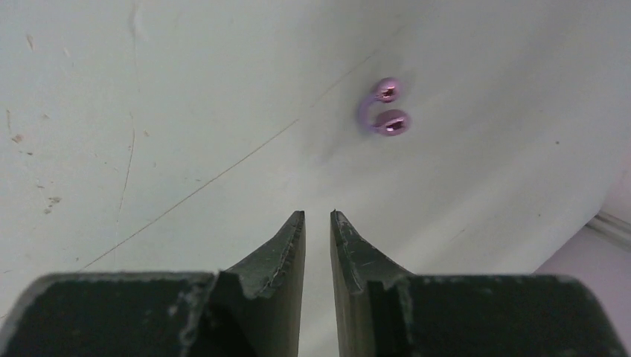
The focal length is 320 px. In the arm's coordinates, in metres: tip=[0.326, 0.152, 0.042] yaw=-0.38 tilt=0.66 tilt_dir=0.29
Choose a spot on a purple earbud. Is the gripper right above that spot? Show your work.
Purple earbud: at (391, 124)
Spot straight below the gripper: (291, 191)
Error right in the picture ~ 0.053 m
Error up in the picture ~ 0.032 m
Picture right, in the arm's axes = (cos(yaw), sin(yaw)) = (cos(-0.38), sin(-0.38)) = (0.929, -0.371)
Picture up, in the arm's axes = (-sin(yaw), cos(yaw)) = (0.371, 0.929)
Move = error right * picture right + error up * picture up = 0.053 * (0.929, -0.371) + 0.032 * (0.371, 0.929) = (0.061, 0.010) m
Goal = tip + move = (0.326, 0.152) + (0.061, 0.010) = (0.387, 0.162) m
Distance to move = sqrt(0.061**2 + 0.010**2) = 0.062 m
Lined up (within 0.02 m)? 0.062 >= 0.02, so no
